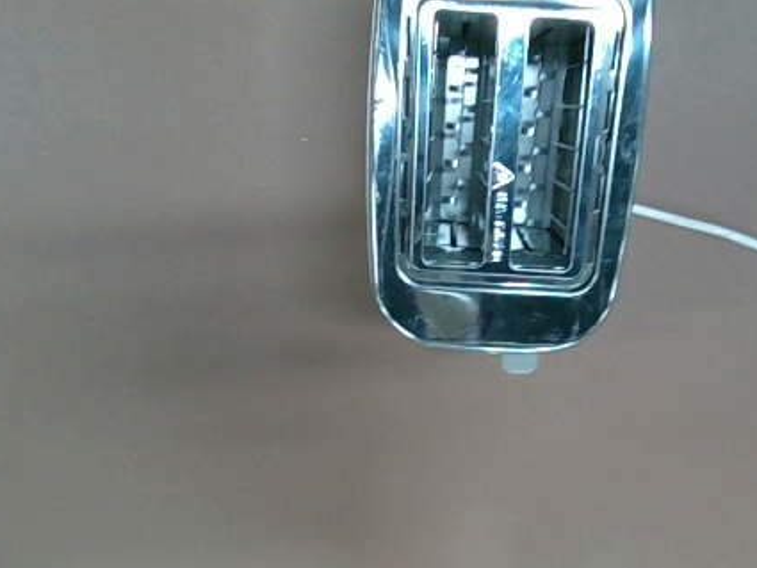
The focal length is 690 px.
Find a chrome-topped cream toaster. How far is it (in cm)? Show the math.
Location: (506, 127)
Edges: (367, 121), (641, 139)
Size in pixels = sqrt((641 - 367)^2 + (139 - 121)^2) = 275 px
Actual size ≈ 15.3 cm
Depth = focal length * actual size / size in pixels = 690 * 15.3 / 275 = 38.4 cm
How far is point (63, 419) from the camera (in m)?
0.620
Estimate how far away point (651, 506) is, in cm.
66.9
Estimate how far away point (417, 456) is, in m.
0.643
